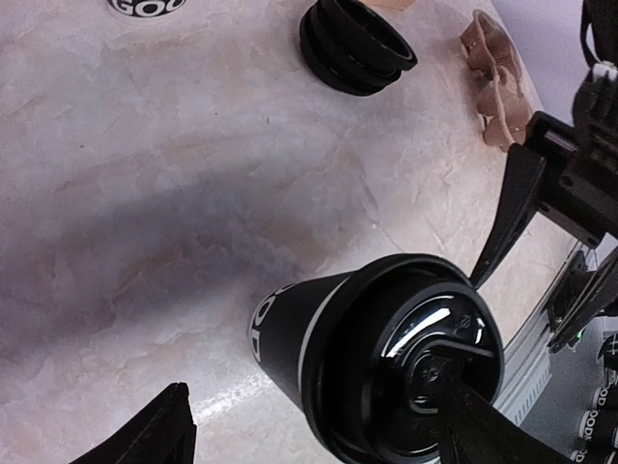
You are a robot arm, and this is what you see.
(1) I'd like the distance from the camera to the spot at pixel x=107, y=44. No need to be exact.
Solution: About 179 mm
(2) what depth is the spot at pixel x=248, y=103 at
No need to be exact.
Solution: About 225 mm
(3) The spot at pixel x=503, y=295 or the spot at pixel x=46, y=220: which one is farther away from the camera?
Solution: The spot at pixel x=503, y=295
